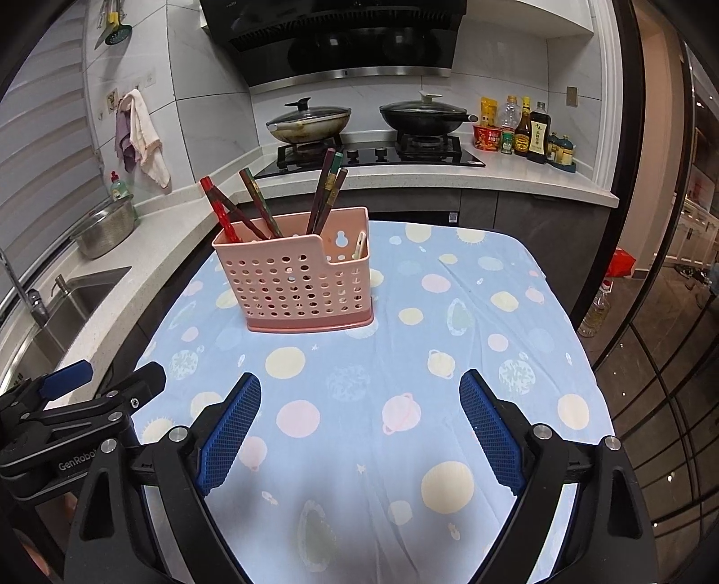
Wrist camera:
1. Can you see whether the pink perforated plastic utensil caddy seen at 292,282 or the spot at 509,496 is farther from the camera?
pink perforated plastic utensil caddy seen at 292,282
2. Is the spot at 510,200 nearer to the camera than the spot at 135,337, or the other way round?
spot at 135,337
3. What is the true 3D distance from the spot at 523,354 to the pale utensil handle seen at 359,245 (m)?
0.258
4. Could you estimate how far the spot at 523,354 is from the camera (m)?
0.317
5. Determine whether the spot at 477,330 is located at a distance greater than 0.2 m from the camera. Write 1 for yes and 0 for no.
1
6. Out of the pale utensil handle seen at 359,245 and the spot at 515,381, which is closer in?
spot at 515,381
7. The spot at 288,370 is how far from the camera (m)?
0.329
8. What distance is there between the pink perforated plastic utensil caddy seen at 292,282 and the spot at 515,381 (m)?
0.293
